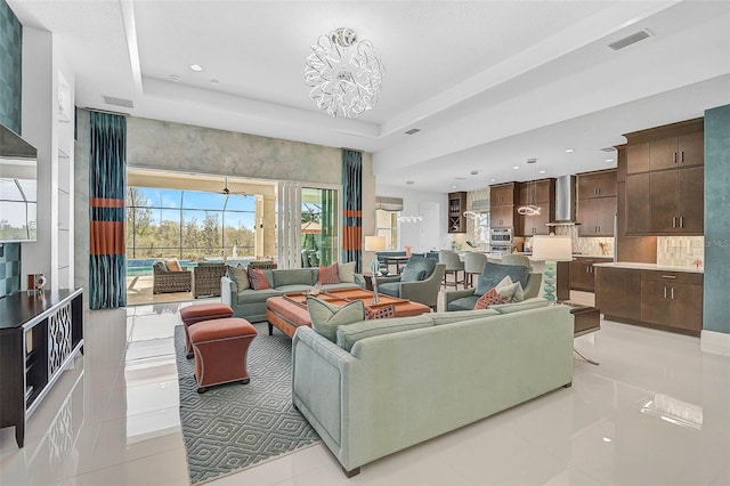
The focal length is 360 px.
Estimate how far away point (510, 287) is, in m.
3.396
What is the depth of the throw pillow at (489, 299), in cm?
342.0
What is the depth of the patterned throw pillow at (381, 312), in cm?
297.5
